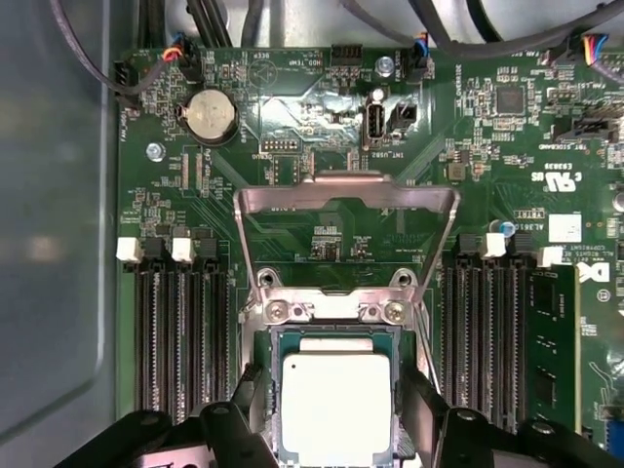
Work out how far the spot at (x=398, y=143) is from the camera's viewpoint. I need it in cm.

15.8

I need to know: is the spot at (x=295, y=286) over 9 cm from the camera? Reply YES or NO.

YES.

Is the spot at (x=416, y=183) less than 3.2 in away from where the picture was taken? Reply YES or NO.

NO.

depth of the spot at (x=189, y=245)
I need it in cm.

14.0

